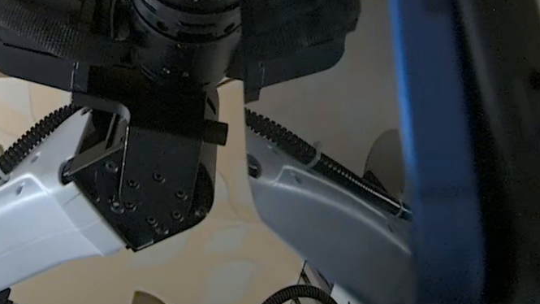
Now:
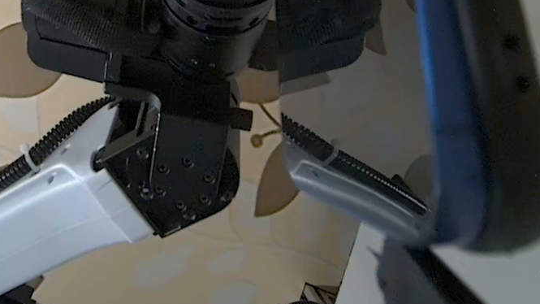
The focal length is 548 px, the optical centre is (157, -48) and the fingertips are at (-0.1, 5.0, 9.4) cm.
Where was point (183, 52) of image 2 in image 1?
[155, 60]
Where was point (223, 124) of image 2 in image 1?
[196, 138]
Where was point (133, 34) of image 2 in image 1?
[100, 41]
